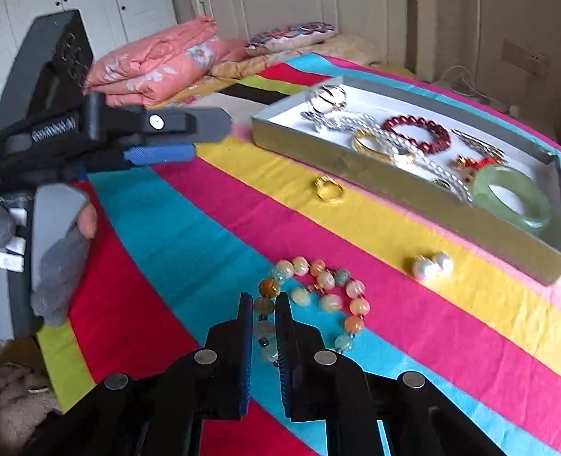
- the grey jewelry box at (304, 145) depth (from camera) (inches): 8.7
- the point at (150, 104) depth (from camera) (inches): 35.9
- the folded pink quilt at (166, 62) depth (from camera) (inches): 35.1
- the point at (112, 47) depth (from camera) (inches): 59.5
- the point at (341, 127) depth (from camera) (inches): 10.4
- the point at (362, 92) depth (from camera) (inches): 12.5
